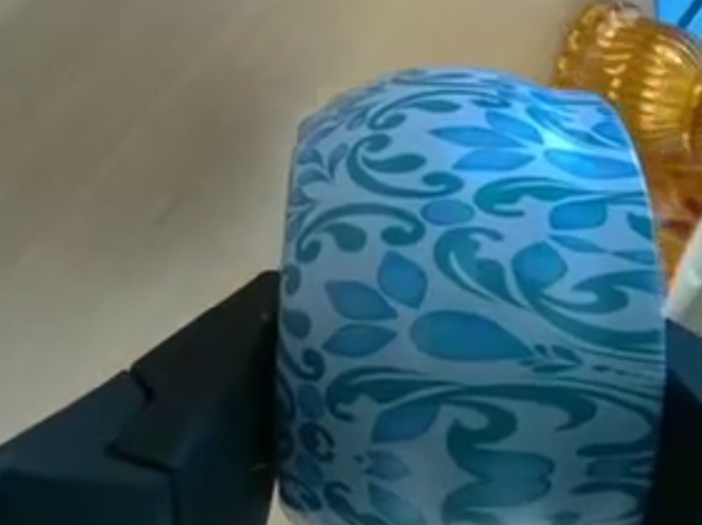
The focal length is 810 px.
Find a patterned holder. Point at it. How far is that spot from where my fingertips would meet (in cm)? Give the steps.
Where the fingertips would meet: pixel (420, 307), depth ≈ 11.0 cm
Patterned holder: pixel (473, 353), depth ≈ 7.5 cm
Ahead = object depth − fingertip depth = 7.5 − 11.0 = -3.5 cm
Right of the fingertips ≈ 0.2 cm
Down from the fingertips ≈ -0.2 cm
Distance = √(ahead² + right² + down²) = √((-3.5)² + 0.2² + (-0.2)²) = 3.5 cm
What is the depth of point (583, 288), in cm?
7.7
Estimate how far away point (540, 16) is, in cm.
17.6
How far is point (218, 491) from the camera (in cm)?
6.9
